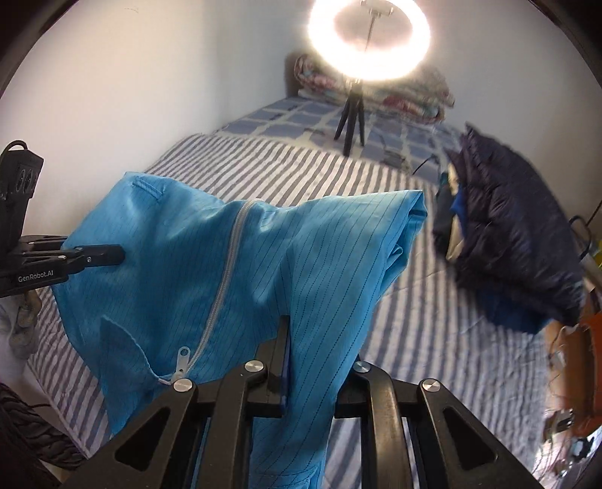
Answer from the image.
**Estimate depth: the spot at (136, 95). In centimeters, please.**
33.4 cm.

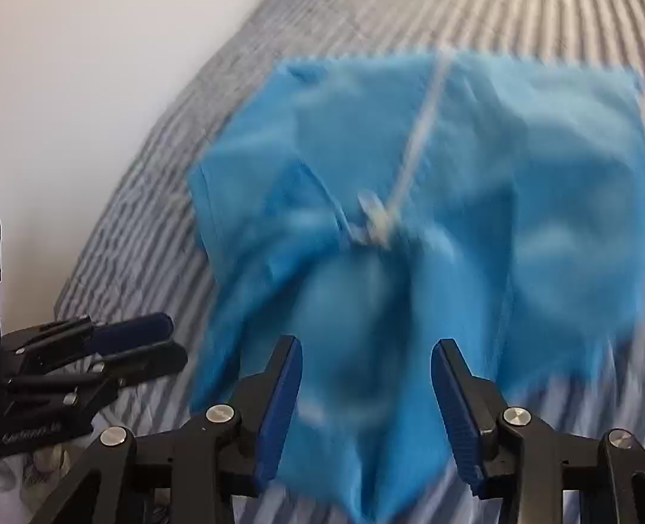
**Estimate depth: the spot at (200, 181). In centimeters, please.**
27.1 cm.

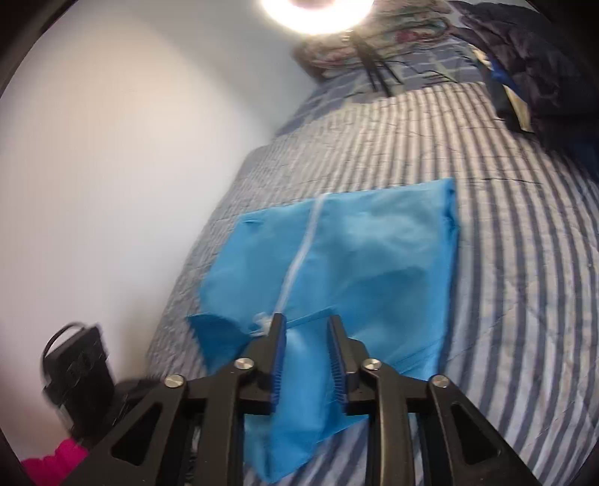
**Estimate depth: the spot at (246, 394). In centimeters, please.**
6.0 cm.

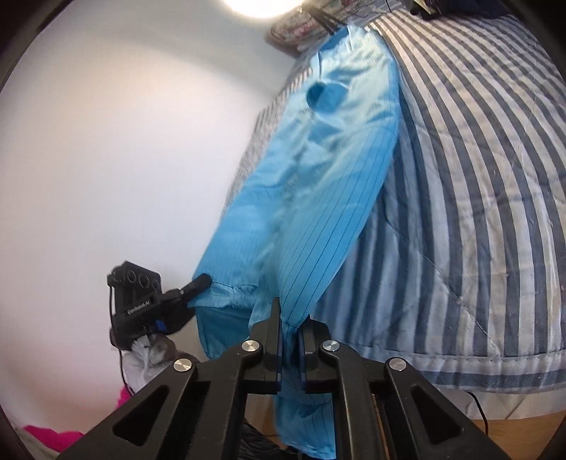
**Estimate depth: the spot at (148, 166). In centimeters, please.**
51.0 cm.

